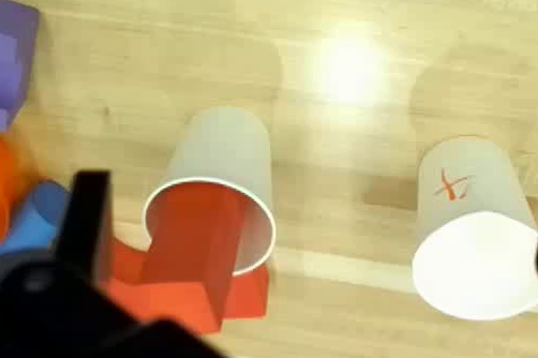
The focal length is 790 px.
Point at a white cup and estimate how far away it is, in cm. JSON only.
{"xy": [477, 280], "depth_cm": 44.9}
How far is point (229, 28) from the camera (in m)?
0.48
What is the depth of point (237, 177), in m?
0.45
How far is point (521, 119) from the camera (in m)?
0.48
